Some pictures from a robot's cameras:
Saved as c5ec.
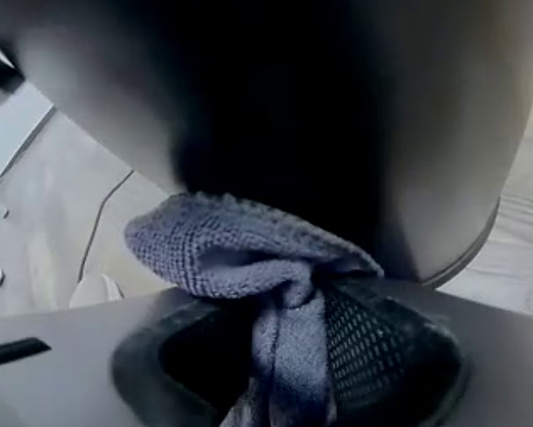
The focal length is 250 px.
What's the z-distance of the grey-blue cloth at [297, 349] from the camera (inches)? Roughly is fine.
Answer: 4 inches
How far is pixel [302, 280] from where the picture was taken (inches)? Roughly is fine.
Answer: 4 inches
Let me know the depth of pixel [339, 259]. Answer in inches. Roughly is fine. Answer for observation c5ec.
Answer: 4 inches
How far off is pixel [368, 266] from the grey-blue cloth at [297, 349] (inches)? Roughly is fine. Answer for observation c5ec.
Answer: 2 inches
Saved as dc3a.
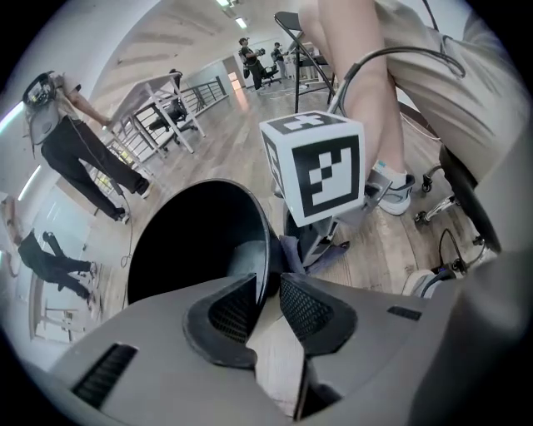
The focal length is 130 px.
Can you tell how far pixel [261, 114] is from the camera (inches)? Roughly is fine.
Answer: 41 inches
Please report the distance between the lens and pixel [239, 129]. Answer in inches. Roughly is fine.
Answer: 38 inches
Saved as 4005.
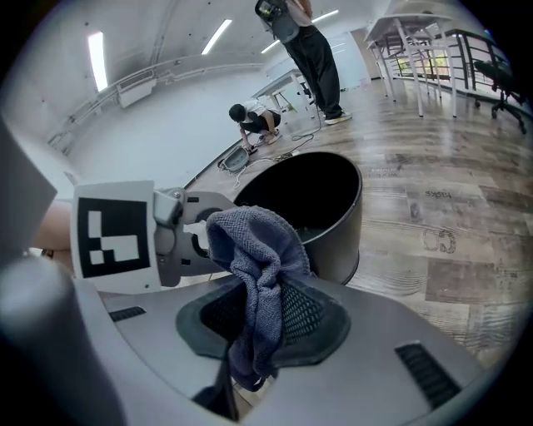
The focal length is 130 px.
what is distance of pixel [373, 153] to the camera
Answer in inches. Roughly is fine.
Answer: 18 inches
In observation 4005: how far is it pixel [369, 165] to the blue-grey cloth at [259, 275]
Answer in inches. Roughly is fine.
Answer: 25 inches
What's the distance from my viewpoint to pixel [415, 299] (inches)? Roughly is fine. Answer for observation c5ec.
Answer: 3 inches
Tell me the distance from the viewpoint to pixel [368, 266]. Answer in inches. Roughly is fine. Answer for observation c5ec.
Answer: 4 inches
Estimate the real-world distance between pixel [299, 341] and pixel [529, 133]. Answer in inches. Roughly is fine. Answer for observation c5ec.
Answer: 9 inches
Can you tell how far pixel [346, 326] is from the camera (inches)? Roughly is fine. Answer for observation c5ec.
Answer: 4 inches
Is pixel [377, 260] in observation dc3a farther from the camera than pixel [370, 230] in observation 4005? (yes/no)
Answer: no
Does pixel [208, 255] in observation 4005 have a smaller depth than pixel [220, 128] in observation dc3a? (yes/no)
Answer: yes
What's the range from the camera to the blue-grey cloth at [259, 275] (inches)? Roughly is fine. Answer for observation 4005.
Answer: 4 inches
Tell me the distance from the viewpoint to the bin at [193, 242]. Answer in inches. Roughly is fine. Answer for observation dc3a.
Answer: 9 inches
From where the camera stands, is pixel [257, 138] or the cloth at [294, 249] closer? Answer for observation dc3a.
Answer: the cloth at [294, 249]
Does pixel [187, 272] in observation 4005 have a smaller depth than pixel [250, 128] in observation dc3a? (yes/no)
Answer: yes
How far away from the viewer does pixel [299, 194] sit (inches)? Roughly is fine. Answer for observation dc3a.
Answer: 3 inches
